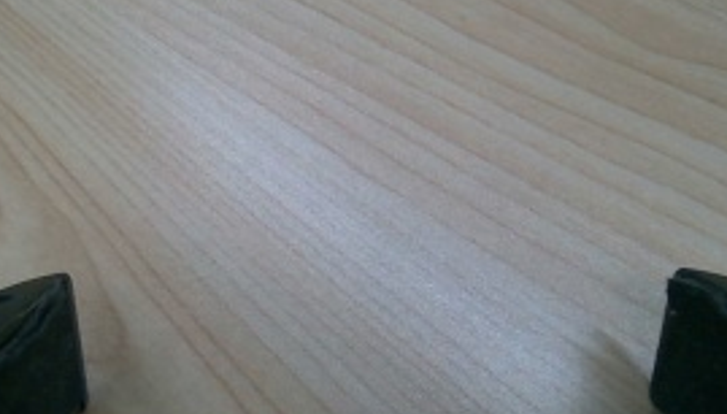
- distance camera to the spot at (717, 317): 76 millimeters
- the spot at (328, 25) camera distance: 135 millimeters
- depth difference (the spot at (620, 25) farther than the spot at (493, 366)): 44 millimeters
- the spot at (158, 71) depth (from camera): 124 millimeters
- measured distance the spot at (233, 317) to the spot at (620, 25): 109 millimeters
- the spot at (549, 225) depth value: 112 millimeters
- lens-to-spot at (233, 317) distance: 97 millimeters
